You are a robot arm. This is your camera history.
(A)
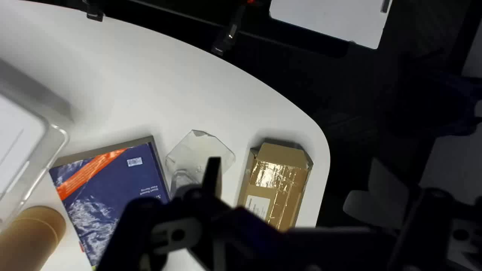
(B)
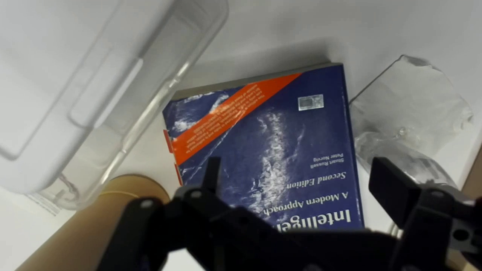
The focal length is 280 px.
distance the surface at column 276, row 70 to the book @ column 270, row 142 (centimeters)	8.2
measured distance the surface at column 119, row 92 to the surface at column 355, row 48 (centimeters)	24.8
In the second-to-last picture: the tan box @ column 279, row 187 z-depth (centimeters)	61.1
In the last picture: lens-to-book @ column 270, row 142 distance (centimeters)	28.7
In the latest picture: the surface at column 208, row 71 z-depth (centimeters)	30.0
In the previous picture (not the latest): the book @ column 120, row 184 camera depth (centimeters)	54.0
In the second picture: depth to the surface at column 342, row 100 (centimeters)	28.0
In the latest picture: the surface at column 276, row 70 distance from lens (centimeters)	30.5
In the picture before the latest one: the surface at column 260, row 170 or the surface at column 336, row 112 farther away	surface at column 336, row 112
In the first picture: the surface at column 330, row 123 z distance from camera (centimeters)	169.8
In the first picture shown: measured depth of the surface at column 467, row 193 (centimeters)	148.3
